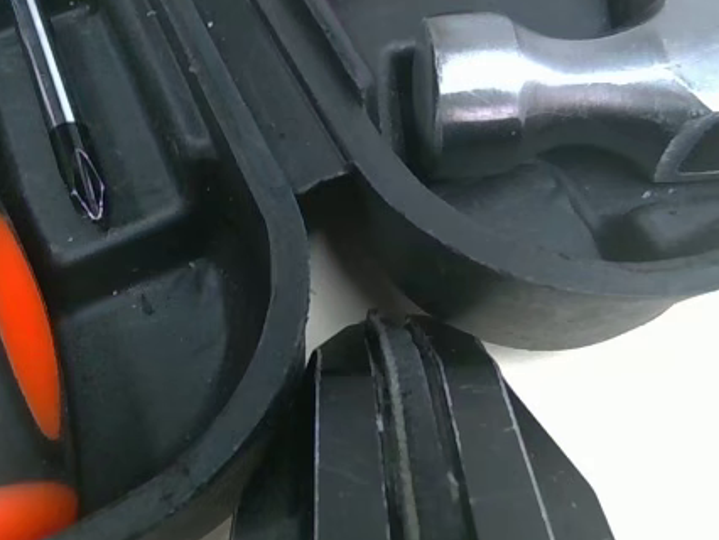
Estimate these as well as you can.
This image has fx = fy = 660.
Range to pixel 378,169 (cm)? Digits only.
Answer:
8.6
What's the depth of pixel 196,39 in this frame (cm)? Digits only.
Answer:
9.6
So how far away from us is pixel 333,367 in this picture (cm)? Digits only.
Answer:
7.8
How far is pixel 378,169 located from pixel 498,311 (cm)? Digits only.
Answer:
2.5
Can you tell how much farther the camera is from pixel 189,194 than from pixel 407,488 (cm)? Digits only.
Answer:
3.6
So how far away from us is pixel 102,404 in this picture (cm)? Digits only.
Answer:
9.5
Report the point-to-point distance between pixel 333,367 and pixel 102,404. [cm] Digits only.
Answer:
3.9
